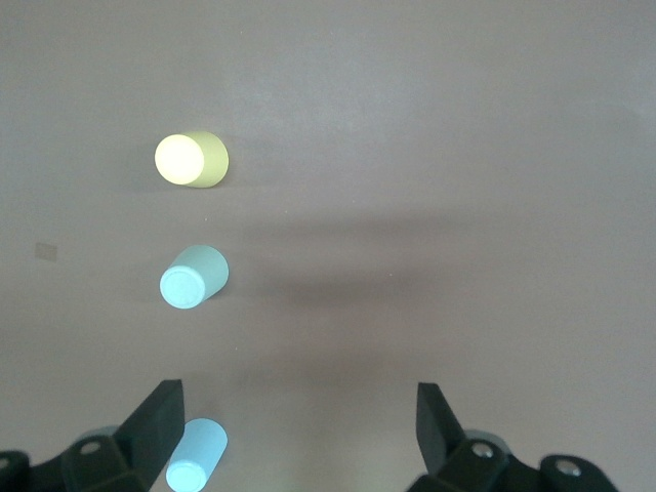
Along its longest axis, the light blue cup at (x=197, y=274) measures 99 mm.
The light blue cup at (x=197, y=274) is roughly 64 mm across.
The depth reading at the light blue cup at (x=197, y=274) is 485 mm.
